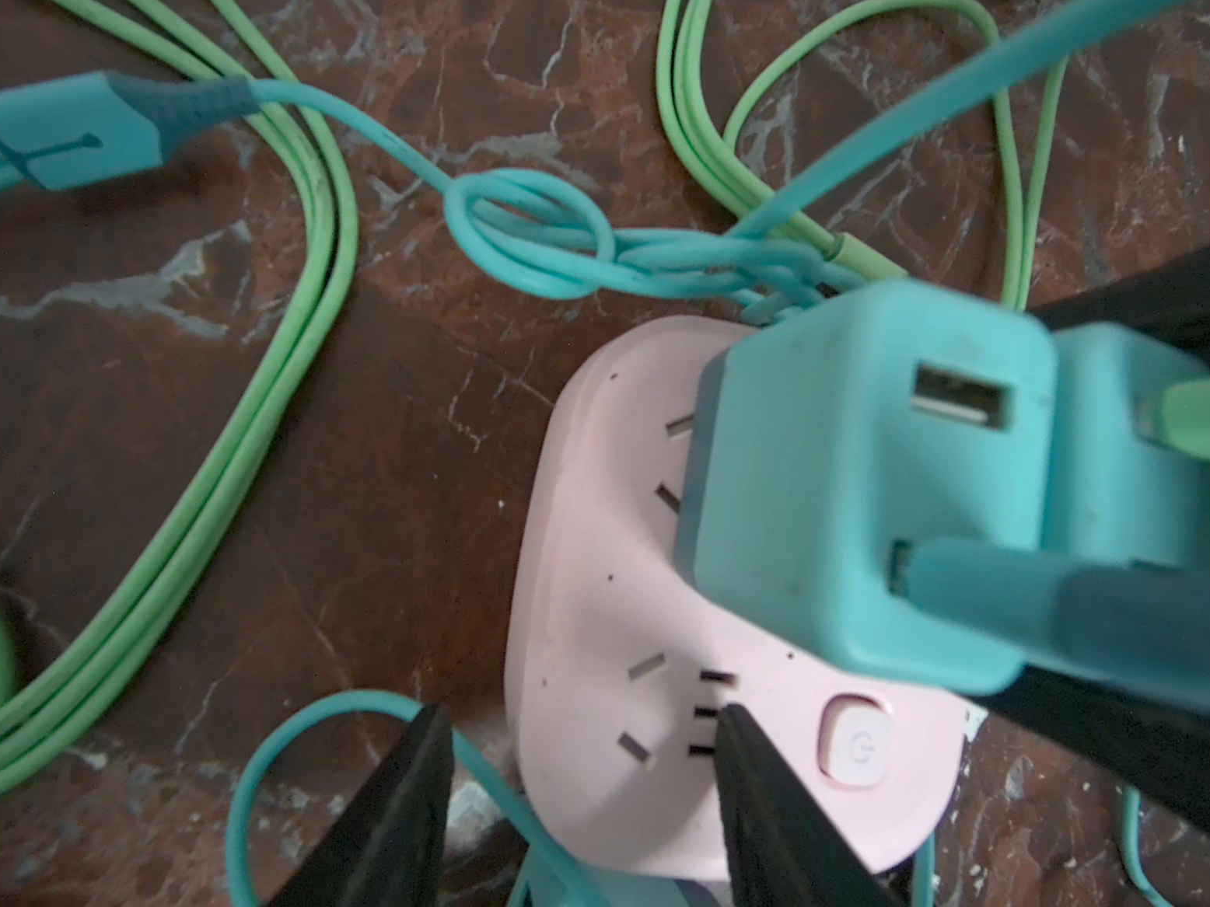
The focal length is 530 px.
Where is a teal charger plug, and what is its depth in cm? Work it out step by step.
Position in the image: (875, 416)
Opposite edges: (839, 666), (899, 280)
Size in the image = sqrt((899 - 839)**2 + (666 - 280)**2) = 391 px
Real size ~ 3.8 cm
Depth = focal length * real size / size in the image = 530 * 3.8 / 391 = 5.2 cm
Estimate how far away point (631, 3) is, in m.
0.133
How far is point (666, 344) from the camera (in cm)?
9.7
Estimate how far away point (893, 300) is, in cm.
5.4
